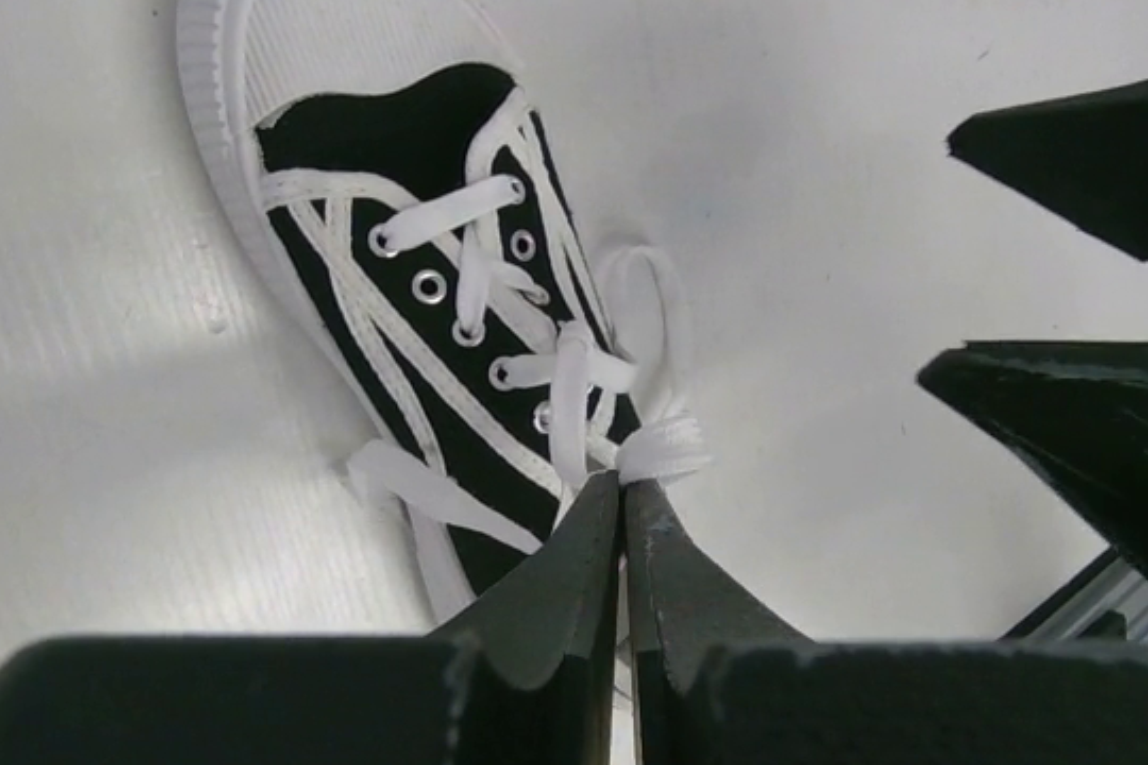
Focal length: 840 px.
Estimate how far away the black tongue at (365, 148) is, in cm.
22.2
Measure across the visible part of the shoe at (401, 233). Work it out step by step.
Actual size ≈ 8.6 cm
Endpoints: (285, 304), (547, 146)
Size in the image = √((547 - 285)² + (304 - 146)²) = 306 px
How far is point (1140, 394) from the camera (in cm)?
16.5
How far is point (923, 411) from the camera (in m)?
0.440
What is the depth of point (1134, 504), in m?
0.186
